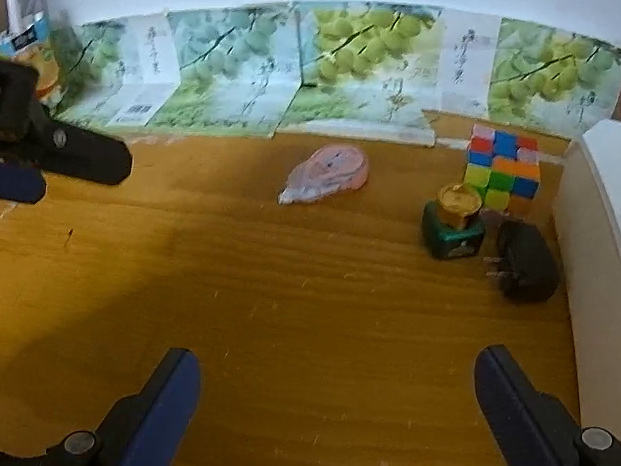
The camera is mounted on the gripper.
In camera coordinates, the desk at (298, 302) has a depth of 28.1 centimetres.
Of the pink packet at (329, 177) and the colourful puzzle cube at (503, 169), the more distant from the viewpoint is the pink packet.
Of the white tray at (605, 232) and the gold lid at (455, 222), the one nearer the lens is the white tray.
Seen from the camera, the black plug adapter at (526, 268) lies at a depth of 26.6 centimetres.
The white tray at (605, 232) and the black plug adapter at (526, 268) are 6.3 centimetres apart.
